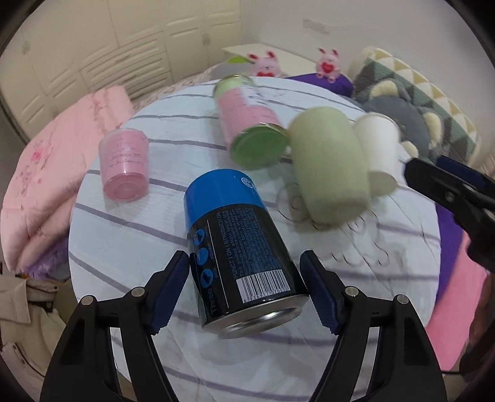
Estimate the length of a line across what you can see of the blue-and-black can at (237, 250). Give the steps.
Real size ≈ 5.4 cm
Opposite edges: (190, 262), (282, 240)
Apparent size = √((282 - 190)² + (262 - 240)²) = 95 px
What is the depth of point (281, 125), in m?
0.180
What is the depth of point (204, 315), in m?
0.081
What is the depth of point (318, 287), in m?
0.080
